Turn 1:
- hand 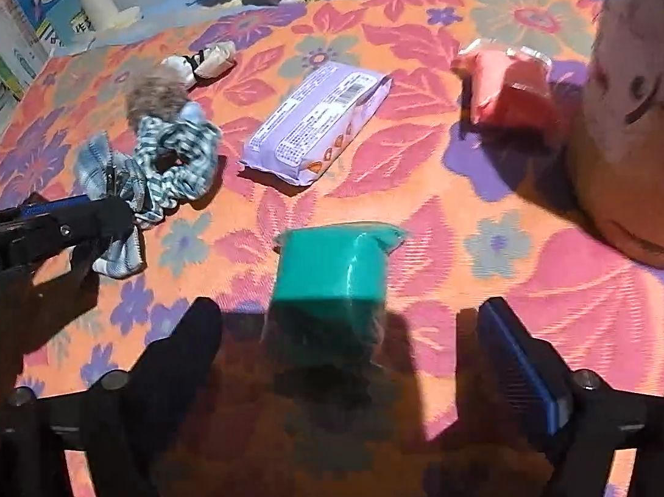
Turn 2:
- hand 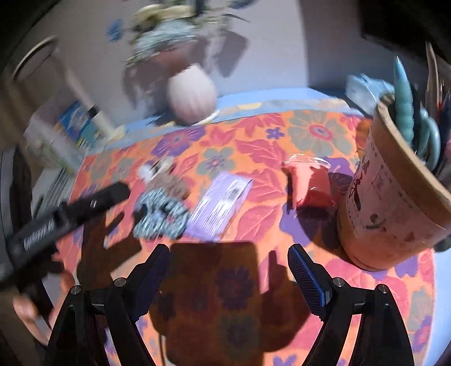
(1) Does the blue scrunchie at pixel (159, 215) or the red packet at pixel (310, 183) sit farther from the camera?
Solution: The blue scrunchie is farther.
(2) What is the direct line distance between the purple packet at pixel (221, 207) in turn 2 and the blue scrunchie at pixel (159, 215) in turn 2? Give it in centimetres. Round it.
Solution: Looks like 7 cm.
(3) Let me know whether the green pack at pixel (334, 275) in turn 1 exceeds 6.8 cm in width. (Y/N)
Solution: N
